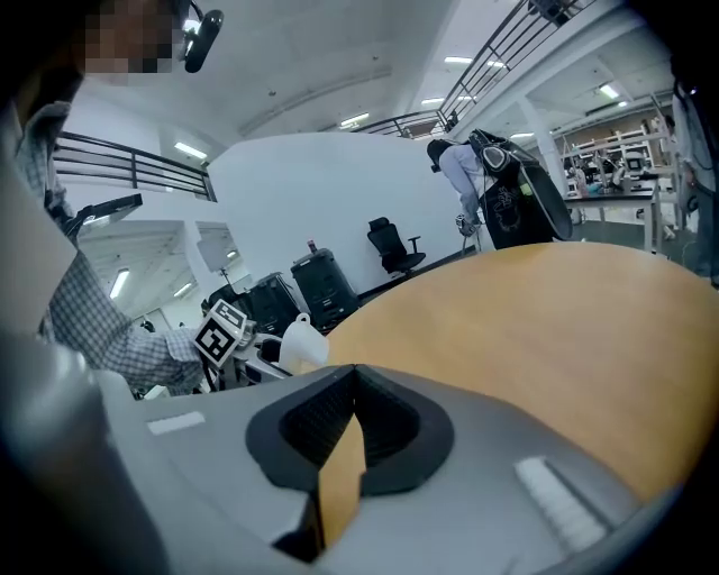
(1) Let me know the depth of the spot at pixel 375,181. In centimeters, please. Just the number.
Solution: 231
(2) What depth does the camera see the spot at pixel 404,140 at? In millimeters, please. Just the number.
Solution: 2172
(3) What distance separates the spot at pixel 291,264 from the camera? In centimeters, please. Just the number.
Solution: 255
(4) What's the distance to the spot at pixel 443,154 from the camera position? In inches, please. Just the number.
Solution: 34
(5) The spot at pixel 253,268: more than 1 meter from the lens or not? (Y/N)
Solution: Y
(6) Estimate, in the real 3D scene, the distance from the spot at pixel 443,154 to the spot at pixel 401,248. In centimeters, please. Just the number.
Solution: 160
